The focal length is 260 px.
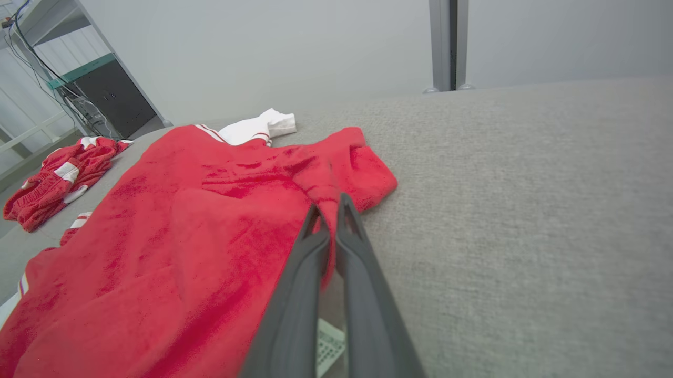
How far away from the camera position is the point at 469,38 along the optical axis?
18.22 inches

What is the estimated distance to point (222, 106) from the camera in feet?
2.62

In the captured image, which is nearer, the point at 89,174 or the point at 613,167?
the point at 613,167

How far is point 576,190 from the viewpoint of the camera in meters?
0.14

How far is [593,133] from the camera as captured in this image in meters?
0.17

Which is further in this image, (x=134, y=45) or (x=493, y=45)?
(x=134, y=45)

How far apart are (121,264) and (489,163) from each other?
0.26 metres

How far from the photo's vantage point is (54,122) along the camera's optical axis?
2.11 metres

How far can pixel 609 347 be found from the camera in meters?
0.09

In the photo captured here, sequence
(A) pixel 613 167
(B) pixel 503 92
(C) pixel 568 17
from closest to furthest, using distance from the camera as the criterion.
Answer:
(A) pixel 613 167 < (B) pixel 503 92 < (C) pixel 568 17

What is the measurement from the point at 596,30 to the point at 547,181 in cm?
45.6

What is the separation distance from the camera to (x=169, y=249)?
16.9 centimetres

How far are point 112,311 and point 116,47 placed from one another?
1.00 meters

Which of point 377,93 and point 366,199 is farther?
point 377,93

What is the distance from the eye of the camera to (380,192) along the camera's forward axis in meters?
0.16

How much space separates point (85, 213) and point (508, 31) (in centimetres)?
67.0

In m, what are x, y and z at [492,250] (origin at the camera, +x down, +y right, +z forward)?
(0.032, 0.078, 0.126)

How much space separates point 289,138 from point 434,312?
222 mm

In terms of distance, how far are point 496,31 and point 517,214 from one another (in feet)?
1.50

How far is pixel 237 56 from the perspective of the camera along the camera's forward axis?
0.66 metres

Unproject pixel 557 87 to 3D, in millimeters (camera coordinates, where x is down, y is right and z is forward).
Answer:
(-91, 205, 229)

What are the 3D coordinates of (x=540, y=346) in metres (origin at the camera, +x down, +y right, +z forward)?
(0.062, 0.078, 0.094)

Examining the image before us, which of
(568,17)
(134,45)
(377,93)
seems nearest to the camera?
(568,17)
